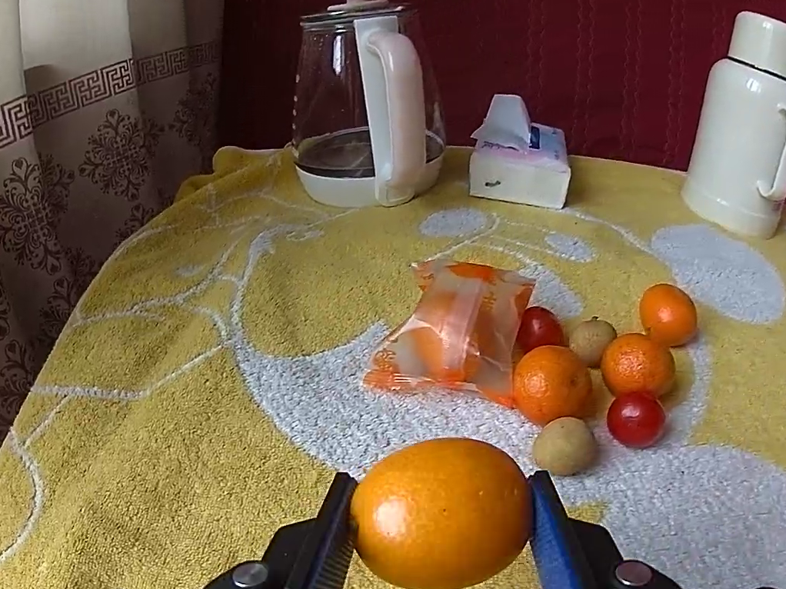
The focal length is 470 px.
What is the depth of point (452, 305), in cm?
23.1
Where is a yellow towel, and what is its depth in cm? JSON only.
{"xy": [196, 405], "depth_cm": 23.0}
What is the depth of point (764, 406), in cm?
24.1
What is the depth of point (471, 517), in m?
0.097
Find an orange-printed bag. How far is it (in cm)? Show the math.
Position in the image: (456, 339)
Endpoints: (439, 386), (461, 262)
Span in pixels = √((461 − 439)² + (386 − 262)²) = 126 px
Real span ≈ 6.5 cm
Depth = focal length × real span / span in pixels = 470 × 6.5 / 126 = 24.2 cm
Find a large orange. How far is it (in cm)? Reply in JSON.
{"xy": [444, 509], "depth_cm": 9.7}
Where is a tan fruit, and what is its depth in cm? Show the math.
Position in the image: (563, 450)
Endpoints: (533, 446), (596, 446)
Span in pixels = 596 − 533 = 63 px
Real span ≈ 2.9 cm
Depth = focal length × real span / span in pixels = 470 × 2.9 / 63 = 21.6 cm
